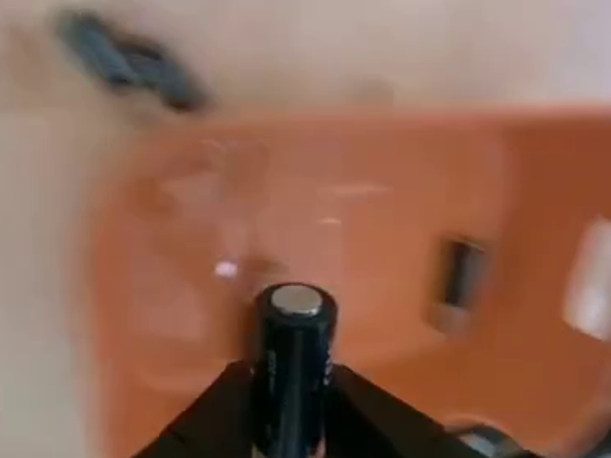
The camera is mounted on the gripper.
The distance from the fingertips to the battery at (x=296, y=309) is 1.1 inches.
